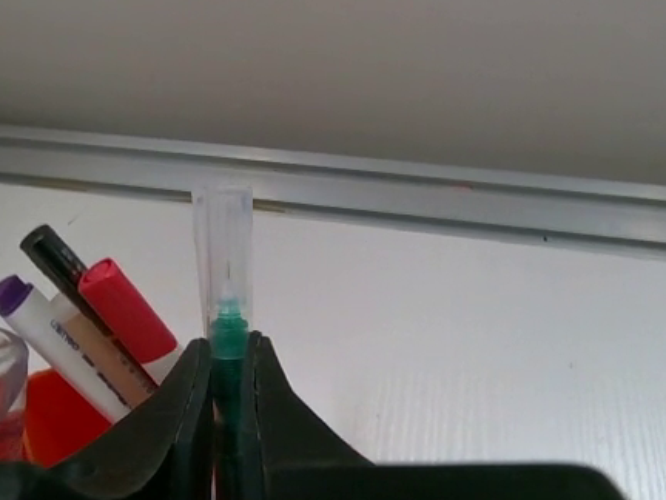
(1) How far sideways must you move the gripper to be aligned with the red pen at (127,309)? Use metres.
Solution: 0.03 m to the left
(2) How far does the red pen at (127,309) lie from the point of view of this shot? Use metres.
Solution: 0.16 m
